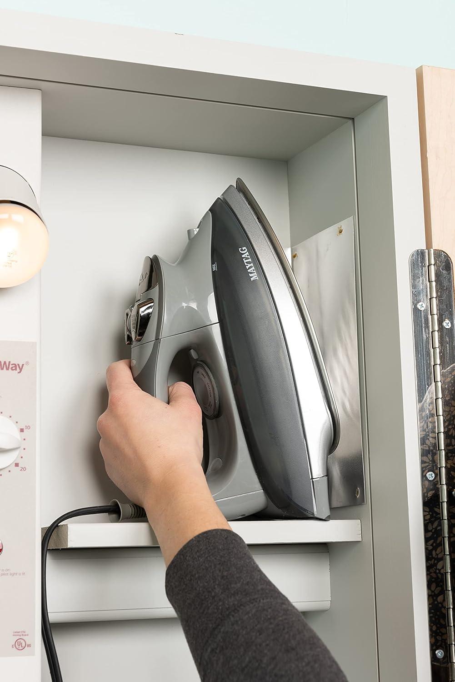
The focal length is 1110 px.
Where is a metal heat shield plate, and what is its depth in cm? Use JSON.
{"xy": [337, 346], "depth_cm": 97.5}
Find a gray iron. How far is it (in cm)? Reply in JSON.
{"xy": [239, 361], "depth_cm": 93.4}
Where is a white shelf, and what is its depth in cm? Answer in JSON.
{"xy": [240, 527], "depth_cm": 88.9}
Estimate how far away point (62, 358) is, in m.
0.998
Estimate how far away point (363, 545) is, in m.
0.925
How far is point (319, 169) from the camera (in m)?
1.032
